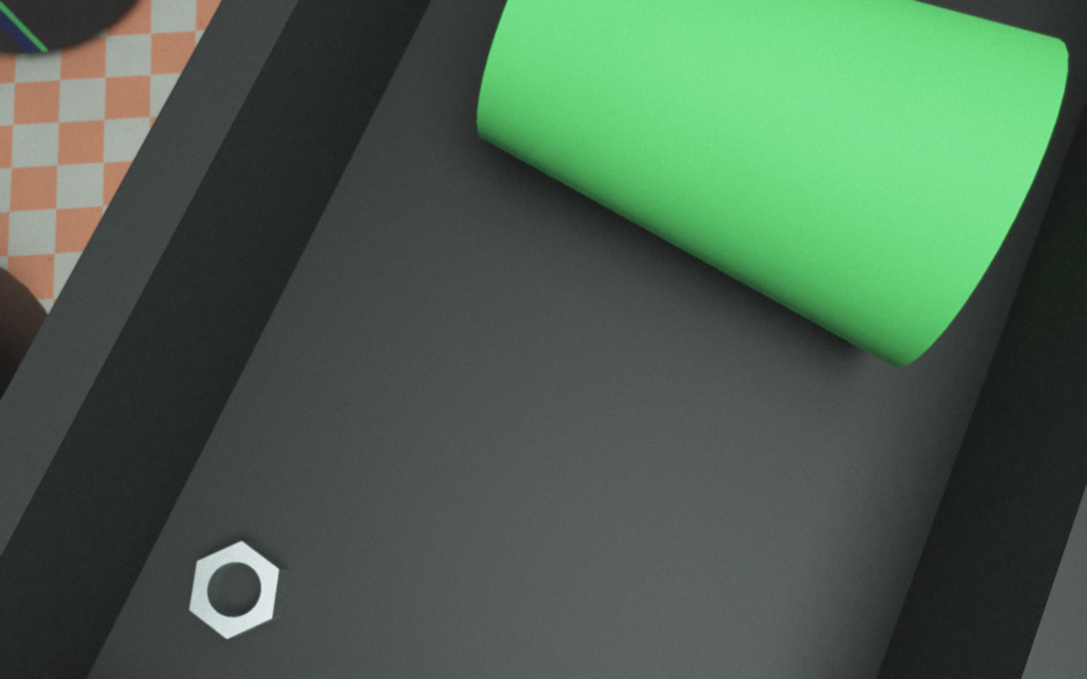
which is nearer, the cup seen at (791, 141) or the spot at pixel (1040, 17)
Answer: The cup seen at (791, 141).
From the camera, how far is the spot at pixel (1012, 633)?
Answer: ~194 mm.
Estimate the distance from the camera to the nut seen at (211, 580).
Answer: ~249 mm.
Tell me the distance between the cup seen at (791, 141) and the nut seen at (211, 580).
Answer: ~164 mm.
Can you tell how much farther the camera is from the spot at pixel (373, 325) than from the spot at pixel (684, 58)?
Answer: ~60 mm.
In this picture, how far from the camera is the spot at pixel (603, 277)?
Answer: ~272 mm.
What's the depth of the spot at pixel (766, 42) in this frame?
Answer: ~208 mm.
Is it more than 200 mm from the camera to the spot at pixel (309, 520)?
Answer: Yes.
